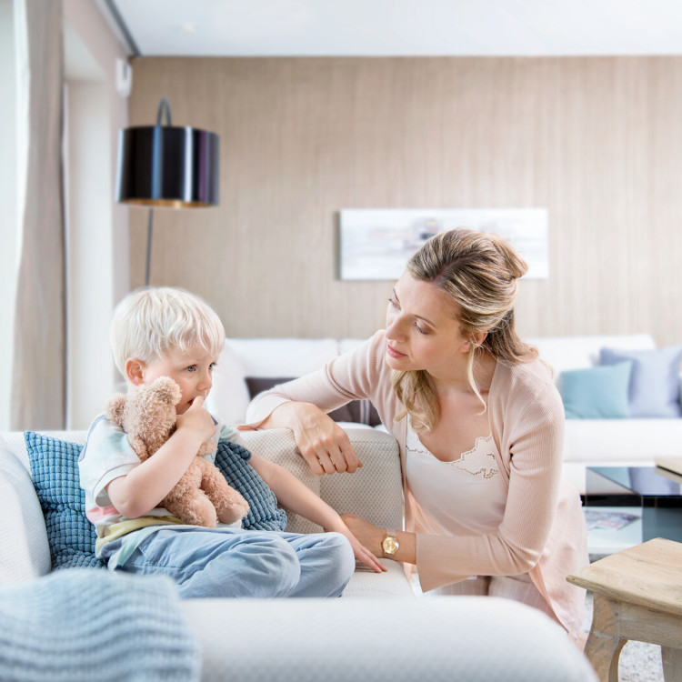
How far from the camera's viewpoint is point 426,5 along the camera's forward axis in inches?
161

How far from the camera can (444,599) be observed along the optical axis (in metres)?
0.63

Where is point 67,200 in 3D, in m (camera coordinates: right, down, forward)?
(-1.65, -0.85, 4.39)

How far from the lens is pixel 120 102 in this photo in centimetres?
475

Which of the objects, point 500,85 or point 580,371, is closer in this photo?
point 580,371

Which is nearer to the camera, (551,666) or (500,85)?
(551,666)

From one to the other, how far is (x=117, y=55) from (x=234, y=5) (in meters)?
0.98

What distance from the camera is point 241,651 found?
0.56m

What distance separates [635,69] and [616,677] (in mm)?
4706

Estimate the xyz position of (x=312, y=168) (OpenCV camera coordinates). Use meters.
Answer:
(-0.20, -1.19, 5.02)

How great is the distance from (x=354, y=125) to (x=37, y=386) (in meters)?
2.96

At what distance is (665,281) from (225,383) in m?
3.33

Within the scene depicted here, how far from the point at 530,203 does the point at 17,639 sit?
4922mm

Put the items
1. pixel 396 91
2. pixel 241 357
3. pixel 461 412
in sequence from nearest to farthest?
pixel 461 412 → pixel 241 357 → pixel 396 91

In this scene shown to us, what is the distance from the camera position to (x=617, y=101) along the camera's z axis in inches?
199

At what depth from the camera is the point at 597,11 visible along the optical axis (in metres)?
4.23

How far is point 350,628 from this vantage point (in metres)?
0.58

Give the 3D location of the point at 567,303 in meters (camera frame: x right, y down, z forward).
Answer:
(1.60, -0.27, 5.11)

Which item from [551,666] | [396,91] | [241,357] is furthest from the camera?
[396,91]

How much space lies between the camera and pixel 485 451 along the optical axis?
156cm

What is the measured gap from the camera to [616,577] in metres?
1.27

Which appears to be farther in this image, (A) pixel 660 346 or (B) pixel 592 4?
(A) pixel 660 346

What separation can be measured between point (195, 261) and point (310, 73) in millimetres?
1513
